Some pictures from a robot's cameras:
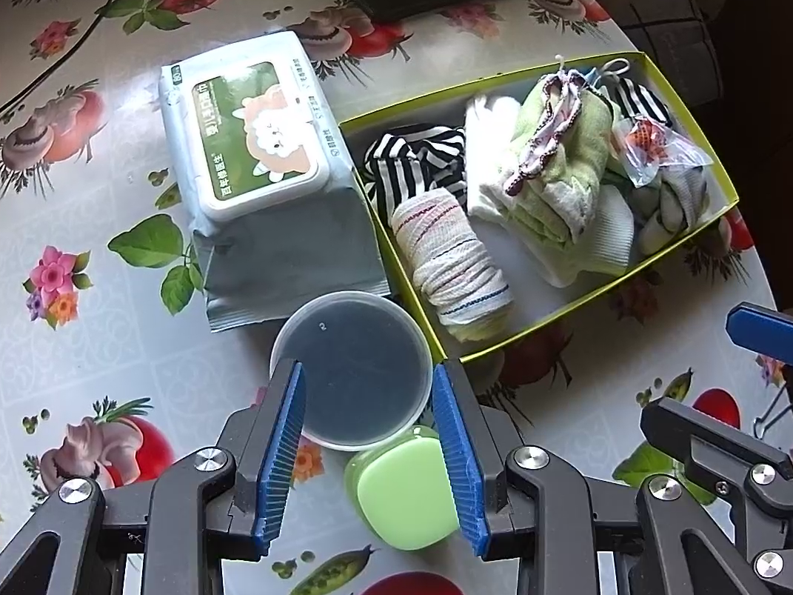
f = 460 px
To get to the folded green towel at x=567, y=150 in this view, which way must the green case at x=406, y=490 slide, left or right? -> right
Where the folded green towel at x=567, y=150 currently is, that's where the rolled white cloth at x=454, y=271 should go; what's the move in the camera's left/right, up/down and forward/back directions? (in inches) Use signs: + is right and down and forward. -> 2.4, -2.5, -0.2
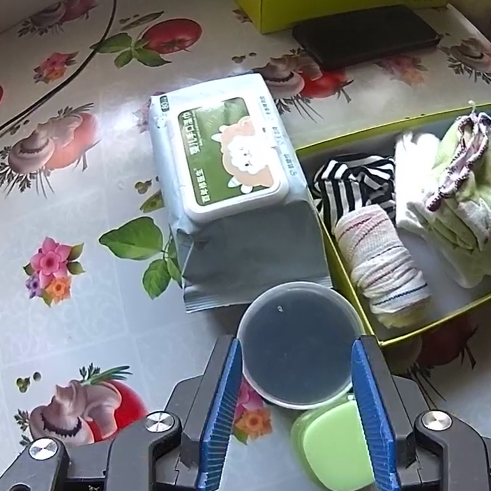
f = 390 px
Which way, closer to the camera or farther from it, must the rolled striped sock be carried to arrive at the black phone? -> farther
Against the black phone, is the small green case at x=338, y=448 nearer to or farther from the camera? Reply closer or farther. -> closer
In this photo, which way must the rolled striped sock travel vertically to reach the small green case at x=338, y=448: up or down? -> down
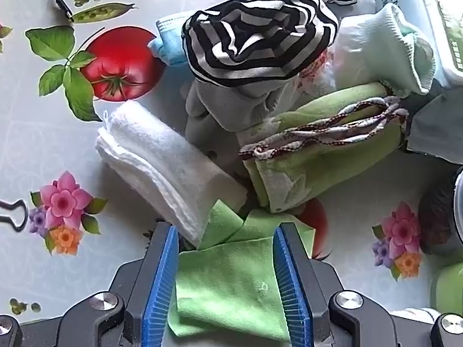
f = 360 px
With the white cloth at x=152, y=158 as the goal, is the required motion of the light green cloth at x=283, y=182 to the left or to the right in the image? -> left
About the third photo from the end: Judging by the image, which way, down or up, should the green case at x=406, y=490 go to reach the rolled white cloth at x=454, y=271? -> up
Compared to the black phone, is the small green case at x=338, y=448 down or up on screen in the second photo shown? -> down
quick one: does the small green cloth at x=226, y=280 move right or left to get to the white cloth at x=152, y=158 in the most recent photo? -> left
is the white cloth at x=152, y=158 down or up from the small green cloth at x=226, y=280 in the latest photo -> up
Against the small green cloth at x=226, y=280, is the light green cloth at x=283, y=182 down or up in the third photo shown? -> up
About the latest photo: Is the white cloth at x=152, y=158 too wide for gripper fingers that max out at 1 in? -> Yep
